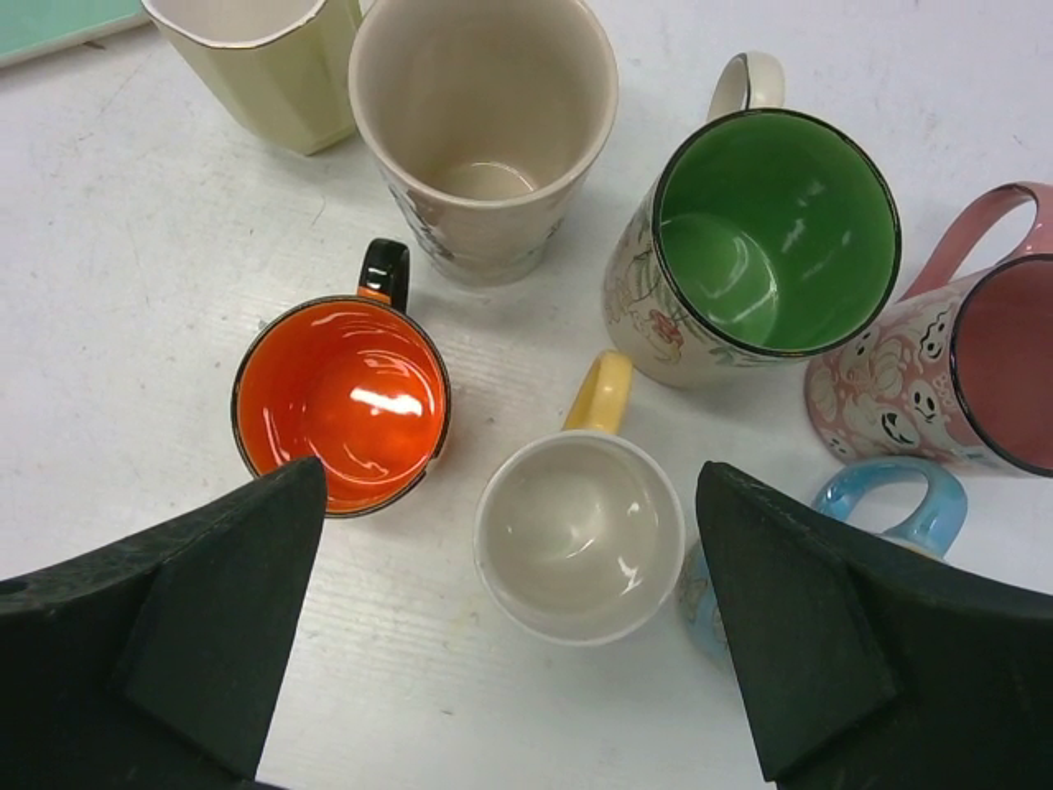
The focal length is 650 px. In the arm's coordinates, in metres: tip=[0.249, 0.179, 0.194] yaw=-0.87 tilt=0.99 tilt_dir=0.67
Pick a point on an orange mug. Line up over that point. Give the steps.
Orange mug: pixel (341, 400)
Spot straight below the gripper: (501, 472)
Gap right in the image ≈ -0.082 m
Gap up in the image ≈ 0.036 m
Image right, in the arm's axes = (cos(yaw), sin(yaw)) = (cos(-0.87), sin(-0.87)) = (0.645, -0.764)
Image up, in the arm's axes = (-sin(yaw), cos(yaw)) = (0.764, 0.645)
Move = gap right × image right + gap up × image up = -0.082 × (0.645, -0.764) + 0.036 × (0.764, 0.645) = (-0.025, 0.086) m
Target = tip + move = (0.249, 0.179) + (-0.025, 0.086) = (0.224, 0.265) m
Length of the move = √((-0.025)² + 0.086²) = 0.090 m
Lined up before moving (within 0.02 m)? 0.090 ≥ 0.02, so no
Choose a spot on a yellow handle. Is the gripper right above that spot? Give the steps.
Yellow handle: pixel (601, 397)
Spot straight below the gripper: (501, 472)
Gap right in the image ≈ 0.039 m
Gap up in the image ≈ 0.030 m
Image right, in the arm's axes = (cos(yaw), sin(yaw)) = (cos(-0.87), sin(-0.87)) = (0.645, -0.764)
Image up, in the arm's axes = (-sin(yaw), cos(yaw)) = (0.764, 0.645)
Move = gap right × image right + gap up × image up = 0.039 × (0.645, -0.764) + 0.030 × (0.764, 0.645) = (0.048, -0.010) m
Target = tip + move = (0.249, 0.179) + (0.048, -0.010) = (0.297, 0.169) m
Length of the move = √(0.048² + (-0.010)²) = 0.049 m
Lined up (within 0.02 m)? 0.049 ≥ 0.02, so no
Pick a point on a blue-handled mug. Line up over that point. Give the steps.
Blue-handled mug: pixel (940, 515)
Spot straight below the gripper: (501, 472)
Gap right in the image ≈ 0.173 m
Gap up in the image ≈ -0.017 m
Image right, in the arm's axes = (cos(yaw), sin(yaw)) = (cos(-0.87), sin(-0.87)) = (0.645, -0.764)
Image up, in the arm's axes = (-sin(yaw), cos(yaw)) = (0.764, 0.645)
Move = gap right × image right + gap up × image up = 0.173 × (0.645, -0.764) + (-0.017) × (0.764, 0.645) = (0.099, -0.143) m
Target = tip + move = (0.249, 0.179) + (0.099, -0.143) = (0.348, 0.036) m
Length of the move = √(0.099² + (-0.143)²) = 0.174 m
Lined up before moving (within 0.02 m)? 0.174 ≥ 0.02, so no
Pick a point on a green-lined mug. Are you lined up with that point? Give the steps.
Green-lined mug: pixel (774, 255)
Spot straight below the gripper: (501, 472)
Gap right in the image ≈ 0.145 m
Gap up in the image ≈ 0.114 m
Image right, in the arm's axes = (cos(yaw), sin(yaw)) = (cos(-0.87), sin(-0.87)) = (0.645, -0.764)
Image up, in the arm's axes = (-sin(yaw), cos(yaw)) = (0.764, 0.645)
Move = gap right × image right + gap up × image up = 0.145 × (0.645, -0.764) + 0.114 × (0.764, 0.645) = (0.181, -0.037) m
Target = tip + move = (0.249, 0.179) + (0.181, -0.037) = (0.430, 0.142) m
Length of the move = √(0.181² + (-0.037)²) = 0.185 m
Lined up (within 0.02 m)? 0.185 ≥ 0.02, so no
